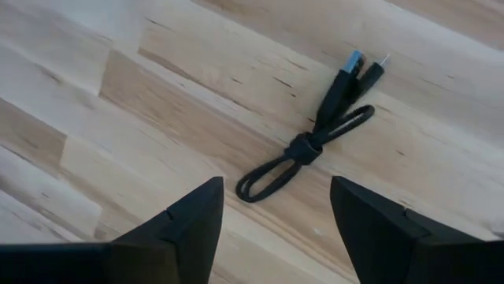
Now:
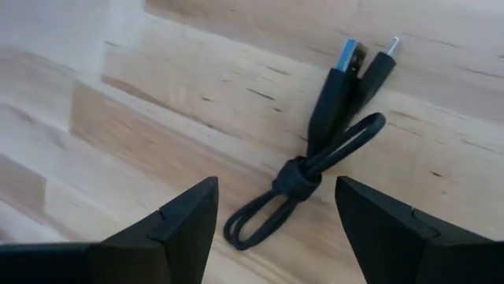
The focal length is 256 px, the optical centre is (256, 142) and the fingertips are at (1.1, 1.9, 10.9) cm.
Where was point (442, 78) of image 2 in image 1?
[413, 86]
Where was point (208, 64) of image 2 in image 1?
[240, 52]
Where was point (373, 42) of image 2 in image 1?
[369, 53]
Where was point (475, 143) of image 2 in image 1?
[428, 133]
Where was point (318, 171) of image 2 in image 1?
[319, 144]
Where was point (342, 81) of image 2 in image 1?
[347, 81]
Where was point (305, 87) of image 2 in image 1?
[318, 81]
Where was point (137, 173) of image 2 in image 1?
[161, 135]
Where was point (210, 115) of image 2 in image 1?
[237, 94]
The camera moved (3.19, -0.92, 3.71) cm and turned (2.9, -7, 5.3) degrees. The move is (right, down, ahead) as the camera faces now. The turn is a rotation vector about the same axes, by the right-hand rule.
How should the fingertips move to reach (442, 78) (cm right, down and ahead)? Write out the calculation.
Same point in image 1: (413, 86)
Lens distortion: small, but there's too little parallax to triangulate reliably
Estimated depth ≈ 10.8 cm
Right of the camera ≈ 8.0 cm
Down from the camera ≈ -2.7 cm
From the fingertips = (right, down, depth) - fingertips = (8.0, -2.7, 10.8) - (1.1, 1.9, 10.9) = (6.9, -4.6, -0.1) cm
Would closing now pinch that exact spot? no
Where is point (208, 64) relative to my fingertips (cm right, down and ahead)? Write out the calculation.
Same point in image 1: (240, 52)
Lens distortion: small
With the camera's turn undone = (240, 52) rotated by (-2.9, 7, -5.3) degrees = (264, 67)
Shift in x = 264 - 208 = 56 px
Pixels from centre = 264 - 256 = 8 px
Depth = (focal length × move right - pixels from centre × move ahead) / shift = (256 × 3.19 - 8 × 3.71) / 56 = (816.64 - 29.68) / 56 = 786.96 / 56 = 14.1 cm
Right of the camera = (x - centre x) × depth / focal length = (208 - 256) × 14.1 / 256 = -2.6 cm
Down from the camera = (y - centre y) × depth / focal length = (64 - 142) × 14.1 / 256 = -4.3 cm
From the fingertips = (right, down, depth) - fingertips = (-2.6, -4.3, 14.1) - (1.1, 1.9, 10.9) = (-3.7, -6.2, 3.2) cm
Would closing now pinch that exact spot? no
